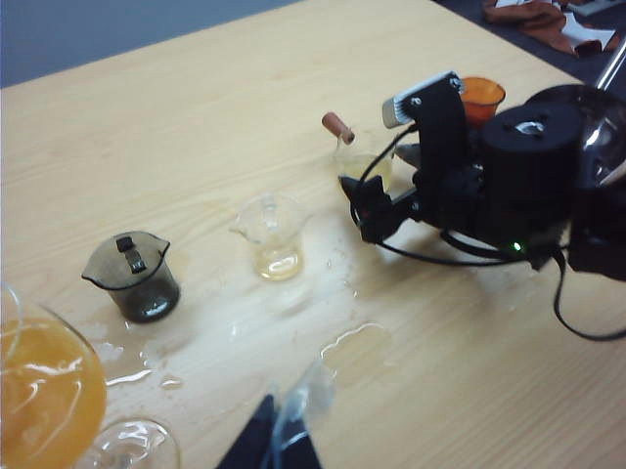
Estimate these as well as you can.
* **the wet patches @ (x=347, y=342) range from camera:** 373 millimeters.
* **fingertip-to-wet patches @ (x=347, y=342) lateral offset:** Right by 29 millimeters.
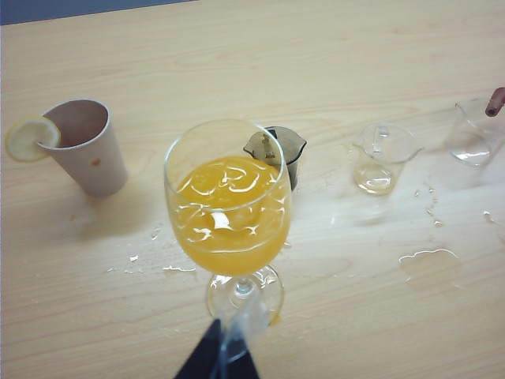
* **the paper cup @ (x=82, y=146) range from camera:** 347 millimeters.
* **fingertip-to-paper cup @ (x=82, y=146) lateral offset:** Left by 164 millimeters.
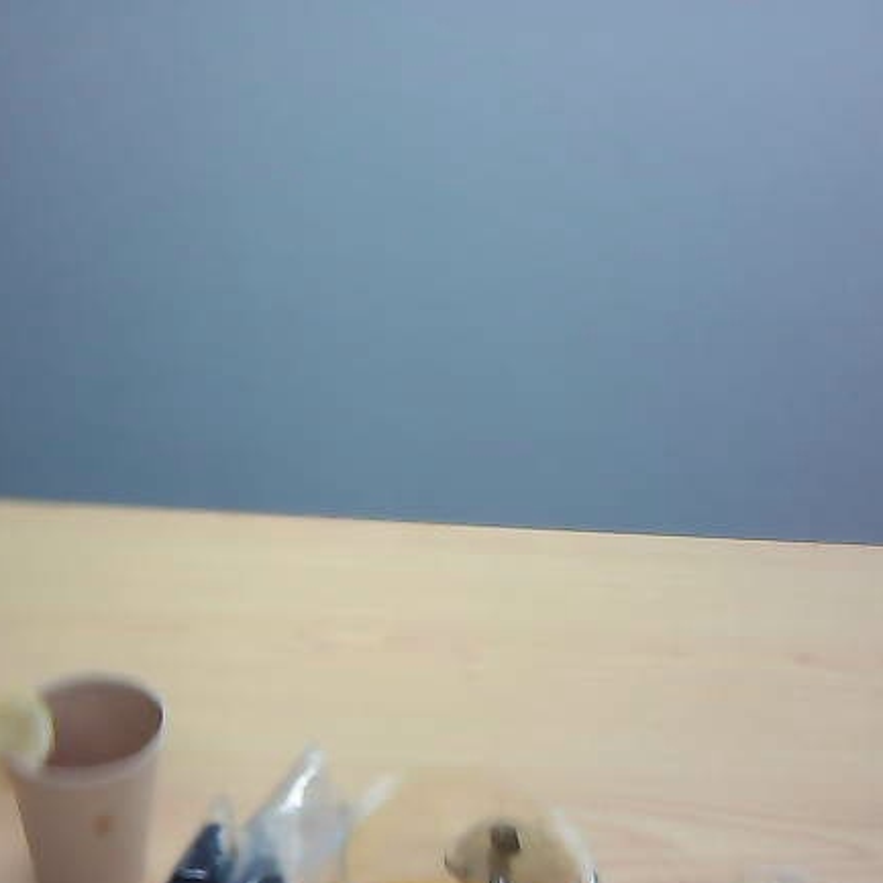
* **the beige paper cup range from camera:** 405 millimeters.
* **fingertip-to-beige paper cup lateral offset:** Left by 94 millimeters.
